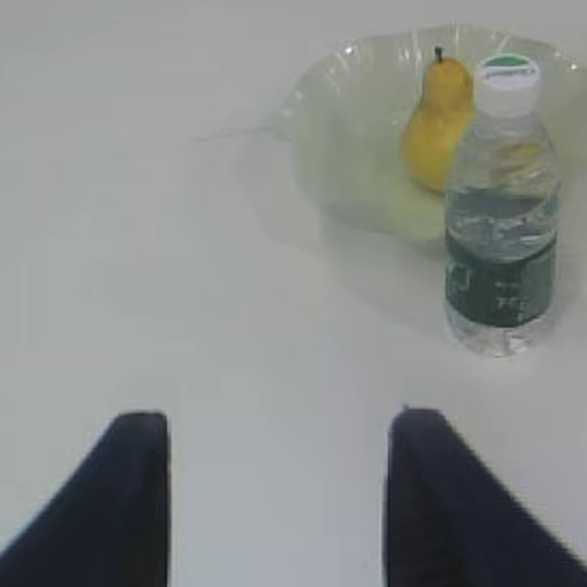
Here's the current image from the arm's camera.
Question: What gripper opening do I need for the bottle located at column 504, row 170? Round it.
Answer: approximately 6 cm

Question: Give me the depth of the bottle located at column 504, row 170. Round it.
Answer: approximately 52 cm

